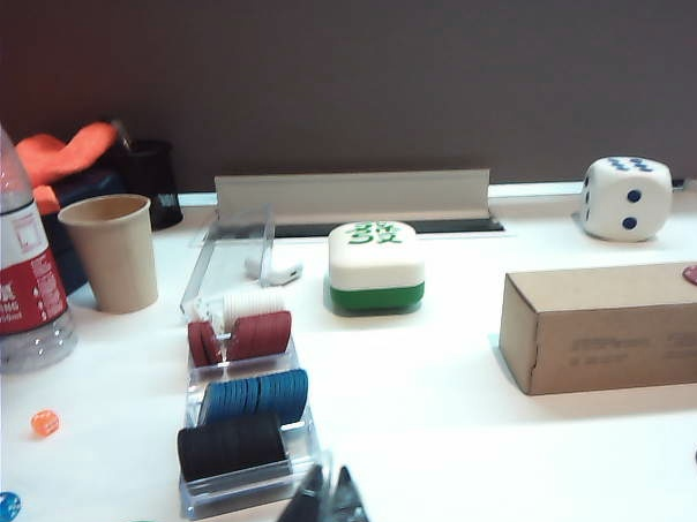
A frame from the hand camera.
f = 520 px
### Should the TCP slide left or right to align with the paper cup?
Left.

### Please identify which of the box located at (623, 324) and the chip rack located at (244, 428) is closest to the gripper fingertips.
The chip rack.

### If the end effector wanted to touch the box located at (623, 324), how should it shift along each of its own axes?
Right: 17.0 centimetres / down: 11.8 centimetres / forward: 23.0 centimetres.

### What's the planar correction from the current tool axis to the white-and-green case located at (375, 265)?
Right: 0.3 centimetres / down: 12.8 centimetres.

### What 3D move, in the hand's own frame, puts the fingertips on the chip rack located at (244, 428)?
Left: 6.6 centimetres / down: 13.3 centimetres / forward: 14.7 centimetres.

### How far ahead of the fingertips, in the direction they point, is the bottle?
26.3 centimetres.

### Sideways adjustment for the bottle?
Left: 24.7 centimetres.

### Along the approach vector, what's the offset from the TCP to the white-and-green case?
33.2 centimetres.

